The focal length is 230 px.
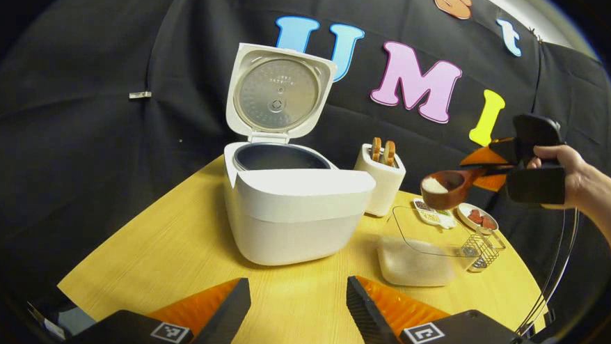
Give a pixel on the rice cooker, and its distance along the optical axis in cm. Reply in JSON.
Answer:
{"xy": [294, 204], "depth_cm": 28.4}

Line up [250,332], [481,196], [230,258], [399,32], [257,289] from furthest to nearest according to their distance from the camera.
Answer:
[481,196]
[399,32]
[230,258]
[257,289]
[250,332]

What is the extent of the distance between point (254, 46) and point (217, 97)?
1.489 feet

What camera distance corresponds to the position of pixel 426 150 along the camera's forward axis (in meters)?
0.799

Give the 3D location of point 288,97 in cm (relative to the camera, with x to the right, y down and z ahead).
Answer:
(-3.9, -20.0, 49.7)

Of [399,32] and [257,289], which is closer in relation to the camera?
[257,289]

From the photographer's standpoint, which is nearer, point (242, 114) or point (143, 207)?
point (242, 114)

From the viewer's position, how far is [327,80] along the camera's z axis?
1.618 ft

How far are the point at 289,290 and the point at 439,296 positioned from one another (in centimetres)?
31.0

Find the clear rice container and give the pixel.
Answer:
(419, 253)

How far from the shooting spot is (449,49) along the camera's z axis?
633 millimetres

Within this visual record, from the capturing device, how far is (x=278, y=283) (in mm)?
325

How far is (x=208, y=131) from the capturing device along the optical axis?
2.710ft

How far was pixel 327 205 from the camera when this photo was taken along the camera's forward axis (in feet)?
1.009

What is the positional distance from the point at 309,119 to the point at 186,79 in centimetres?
57.5

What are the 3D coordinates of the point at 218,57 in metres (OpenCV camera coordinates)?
(-0.325, -0.501, 0.699)

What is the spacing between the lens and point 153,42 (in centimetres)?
59.5

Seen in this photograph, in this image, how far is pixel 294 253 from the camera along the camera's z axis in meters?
0.338

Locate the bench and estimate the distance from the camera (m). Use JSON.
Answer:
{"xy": [294, 343], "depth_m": 0.216}

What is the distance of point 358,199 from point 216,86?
2.366 ft
